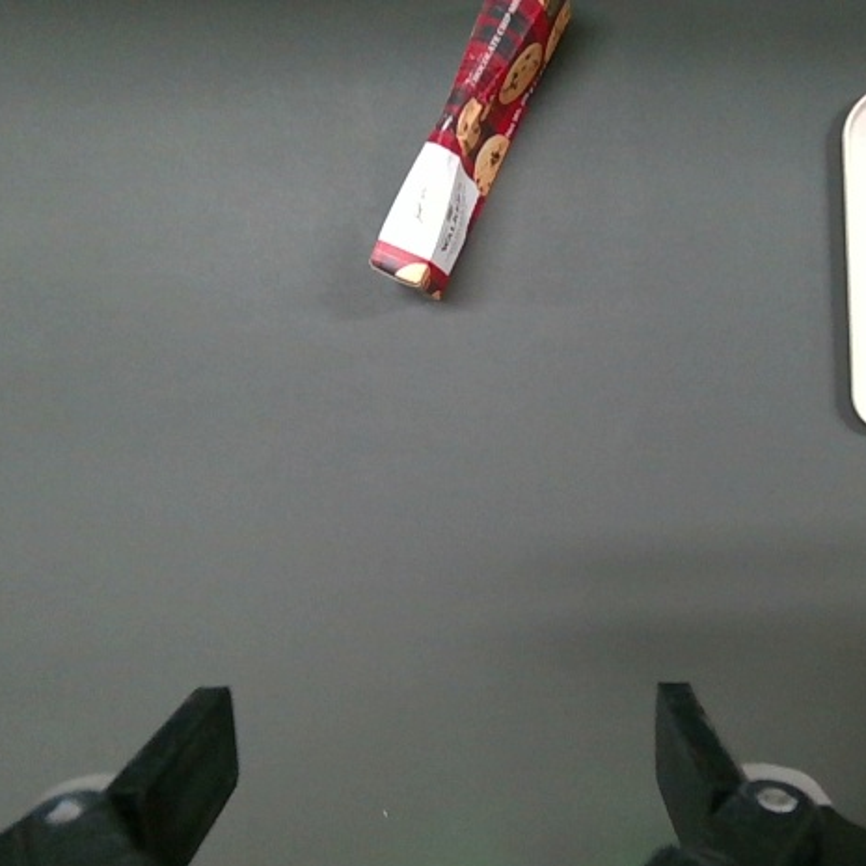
my fingertips and the long dark-red cardboard cookie box seen at 472,142: how far apart? A rough figure will do.
about 43cm
